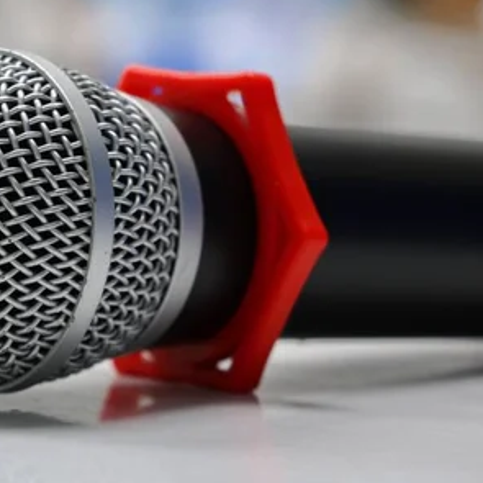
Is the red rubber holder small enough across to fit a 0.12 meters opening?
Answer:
yep
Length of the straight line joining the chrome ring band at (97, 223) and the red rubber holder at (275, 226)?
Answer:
I get 0.049 meters.
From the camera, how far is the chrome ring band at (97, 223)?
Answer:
0.331 meters or so.
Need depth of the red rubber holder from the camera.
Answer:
About 0.369 meters from the camera.
